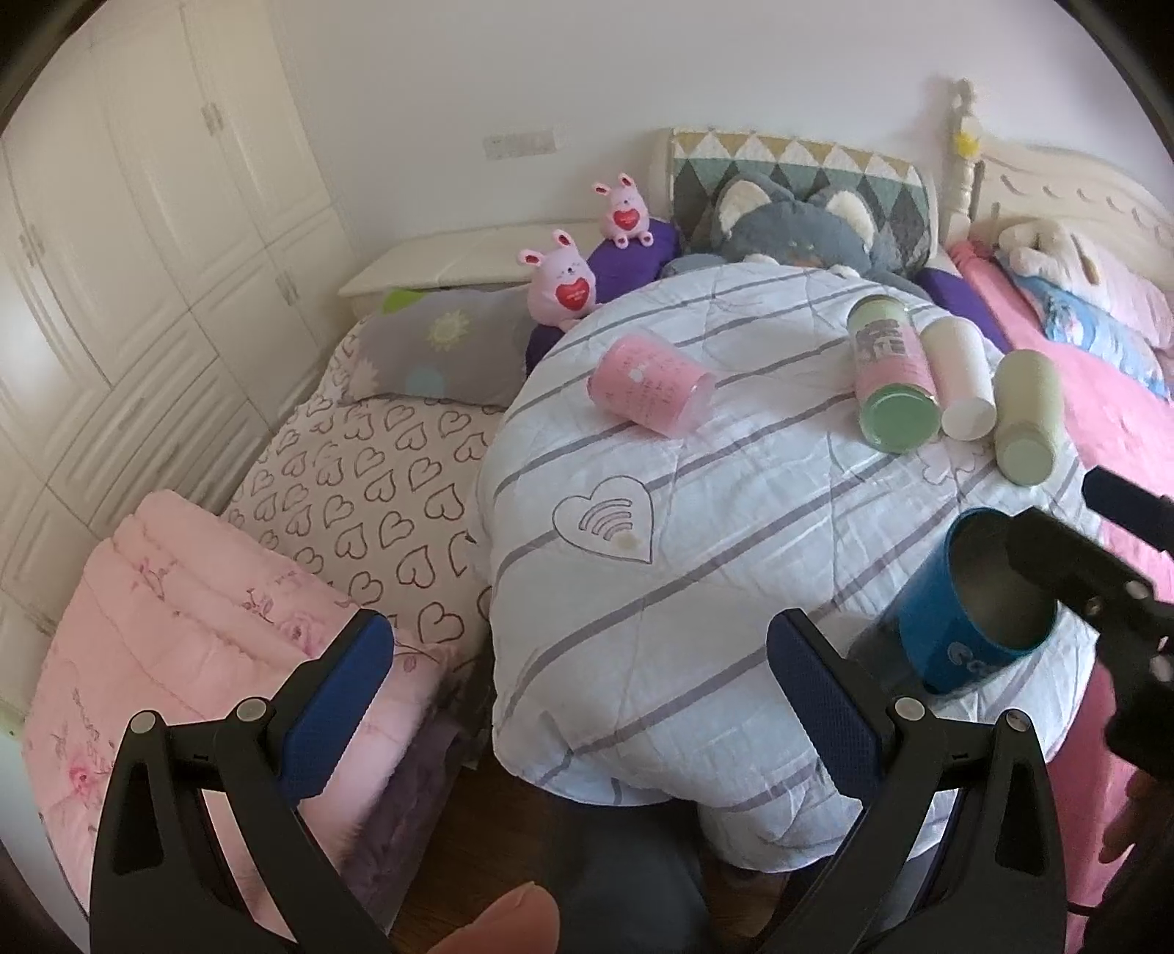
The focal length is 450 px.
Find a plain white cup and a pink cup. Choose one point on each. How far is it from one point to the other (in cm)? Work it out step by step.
Plain white cup: pixel (952, 343), depth ≈ 25.7 cm
Pink cup: pixel (646, 382), depth ≈ 28.7 cm
Offset in the image plane ≈ 26.0 cm
Depth offset = 28.7 - 25.7 = 3.0 cm
Distance = √(offset in the image plane² + depth offset²) = √(26.0² + 3.0²) = 26.2 cm
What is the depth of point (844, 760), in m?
0.063
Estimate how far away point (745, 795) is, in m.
0.172
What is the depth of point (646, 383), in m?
0.286
